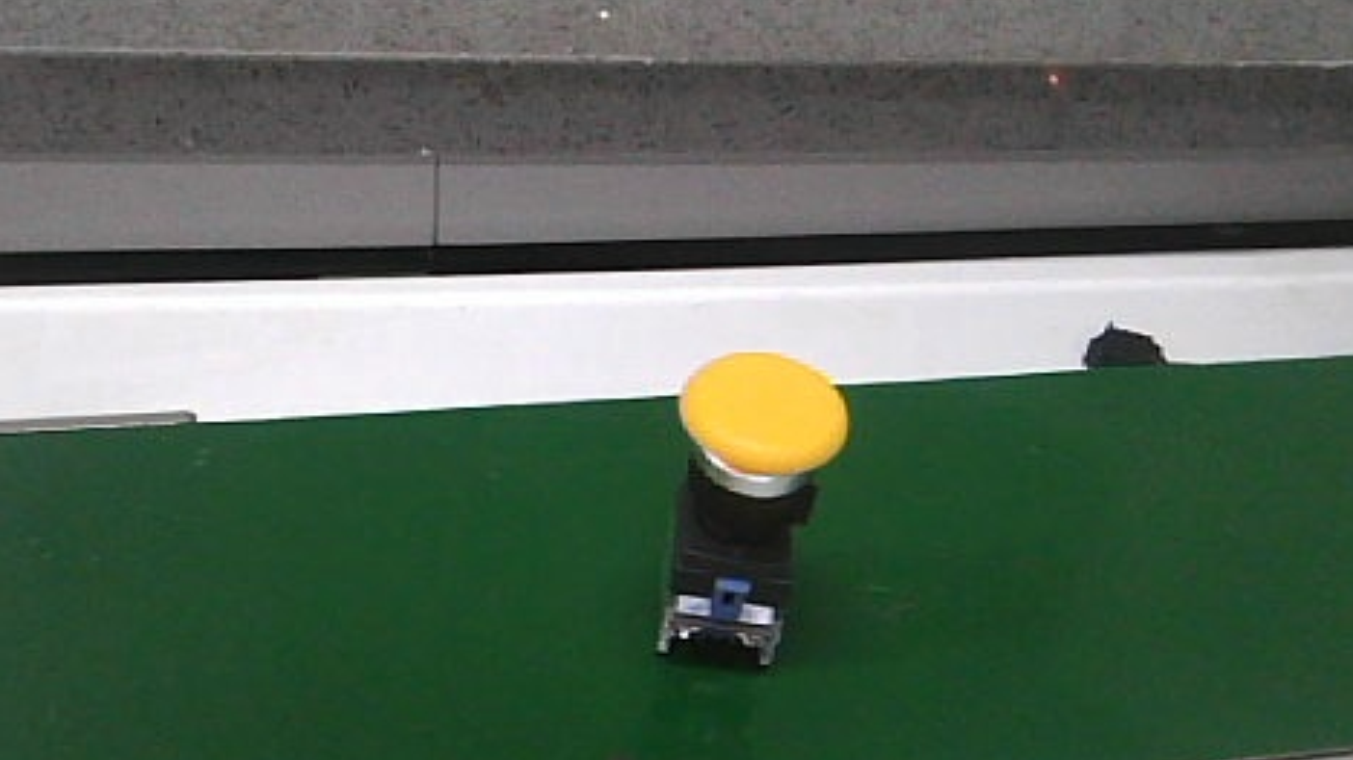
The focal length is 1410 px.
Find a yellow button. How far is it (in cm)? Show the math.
Location: (758, 411)
Opposite edges: (680, 414), (845, 414)
Apparent size = 845 - 680 = 165 px
Real size ≈ 3.7 cm
Depth = focal length × real size / apparent size = 1410 × 3.7 / 165 = 31.6 cm
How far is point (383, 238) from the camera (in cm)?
56.3
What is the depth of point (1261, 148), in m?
0.611
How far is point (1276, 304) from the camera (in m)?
0.614
